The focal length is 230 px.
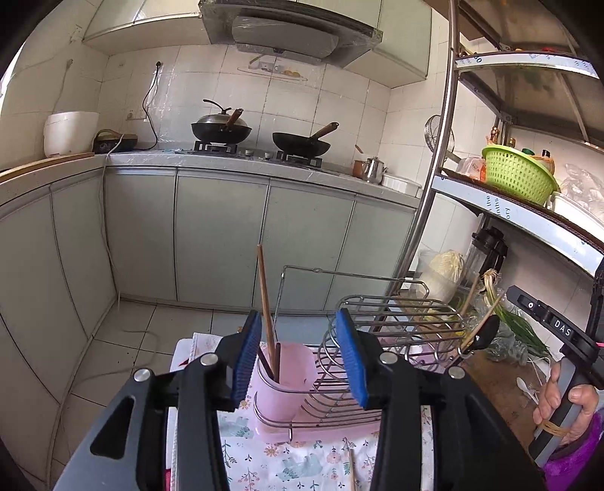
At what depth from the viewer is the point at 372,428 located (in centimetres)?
27.4

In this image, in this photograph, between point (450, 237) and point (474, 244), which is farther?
point (450, 237)

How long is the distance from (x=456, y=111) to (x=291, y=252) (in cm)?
111.1

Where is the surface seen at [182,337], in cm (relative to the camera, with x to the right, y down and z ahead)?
(-55.3, 37.6, 95.1)

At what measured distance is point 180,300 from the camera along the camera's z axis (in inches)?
42.42

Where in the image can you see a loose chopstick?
[352, 468]

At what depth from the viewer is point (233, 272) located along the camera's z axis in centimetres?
106.9

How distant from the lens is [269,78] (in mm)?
1142

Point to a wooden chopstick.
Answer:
(265, 298)

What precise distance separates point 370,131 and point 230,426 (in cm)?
172.6

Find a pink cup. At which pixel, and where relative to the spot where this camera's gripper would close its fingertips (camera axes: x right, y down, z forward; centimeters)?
[281, 382], offset (-1.8, 8.6, 7.2)

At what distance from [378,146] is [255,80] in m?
0.967

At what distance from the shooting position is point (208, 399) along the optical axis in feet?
0.202

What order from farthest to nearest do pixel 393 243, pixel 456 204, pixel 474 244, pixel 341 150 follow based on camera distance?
pixel 341 150 > pixel 393 243 > pixel 456 204 > pixel 474 244

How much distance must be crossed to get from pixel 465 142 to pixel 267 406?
119.1cm

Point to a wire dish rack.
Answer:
[391, 328]

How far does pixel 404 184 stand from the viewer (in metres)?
1.084

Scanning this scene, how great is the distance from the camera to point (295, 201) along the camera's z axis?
980mm

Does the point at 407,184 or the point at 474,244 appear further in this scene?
the point at 407,184

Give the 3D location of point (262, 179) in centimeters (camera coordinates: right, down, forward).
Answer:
(-15.3, -31.7, 90.7)

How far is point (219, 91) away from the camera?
3.655ft
